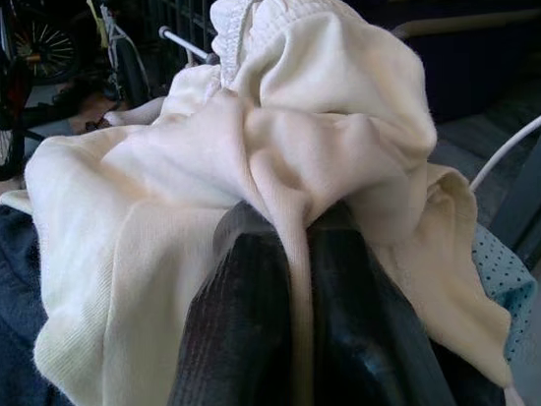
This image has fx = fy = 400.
Point (145,346) has a depth from the camera of 8.3 centimetres.
Measured point to point, point (238,148) and point (153,340) are 4.4 centimetres apart.
Point (420,136) appears at a camera distance of 11.3 centimetres.
